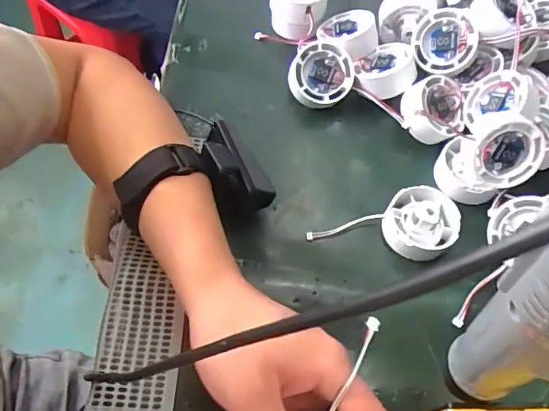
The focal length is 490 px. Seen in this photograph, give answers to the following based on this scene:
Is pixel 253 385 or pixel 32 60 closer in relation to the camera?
pixel 253 385

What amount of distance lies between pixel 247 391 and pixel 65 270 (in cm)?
102.9

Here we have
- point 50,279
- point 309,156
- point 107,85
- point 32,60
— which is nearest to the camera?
point 32,60

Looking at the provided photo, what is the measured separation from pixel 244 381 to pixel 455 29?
339 millimetres

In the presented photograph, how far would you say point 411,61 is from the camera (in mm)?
417

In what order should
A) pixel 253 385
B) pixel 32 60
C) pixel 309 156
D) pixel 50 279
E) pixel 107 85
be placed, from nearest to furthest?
pixel 253 385, pixel 32 60, pixel 107 85, pixel 309 156, pixel 50 279

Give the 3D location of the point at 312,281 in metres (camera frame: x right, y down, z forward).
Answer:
(0.028, 0.056, 0.361)

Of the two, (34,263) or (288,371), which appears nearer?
(288,371)

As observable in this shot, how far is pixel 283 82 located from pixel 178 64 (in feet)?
0.327

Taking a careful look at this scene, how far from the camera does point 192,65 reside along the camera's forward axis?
0.458m

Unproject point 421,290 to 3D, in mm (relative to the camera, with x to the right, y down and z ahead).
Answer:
(36, 21, 121)

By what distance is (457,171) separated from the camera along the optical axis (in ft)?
1.321

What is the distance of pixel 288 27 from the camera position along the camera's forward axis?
46.7cm

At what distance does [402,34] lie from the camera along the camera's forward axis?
0.458 m

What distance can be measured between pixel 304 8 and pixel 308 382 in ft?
1.094

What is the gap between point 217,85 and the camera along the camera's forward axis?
450 millimetres

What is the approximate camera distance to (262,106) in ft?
1.431

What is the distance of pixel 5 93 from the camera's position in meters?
0.300

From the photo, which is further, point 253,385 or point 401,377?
point 401,377

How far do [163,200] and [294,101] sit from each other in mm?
186

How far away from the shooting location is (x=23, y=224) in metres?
1.189

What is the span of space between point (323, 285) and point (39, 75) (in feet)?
0.798

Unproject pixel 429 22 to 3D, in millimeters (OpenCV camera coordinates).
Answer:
(133, -157, 420)
